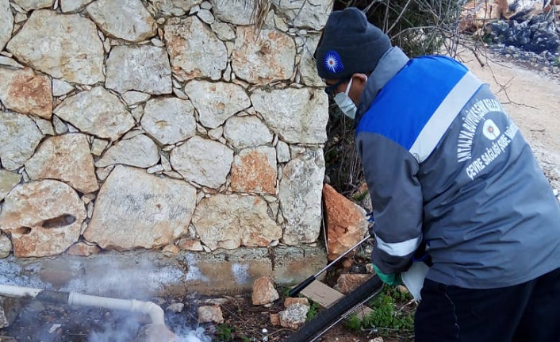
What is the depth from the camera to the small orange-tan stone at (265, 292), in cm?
380.9
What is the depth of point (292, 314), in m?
3.625
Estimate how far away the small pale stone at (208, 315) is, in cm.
362.1
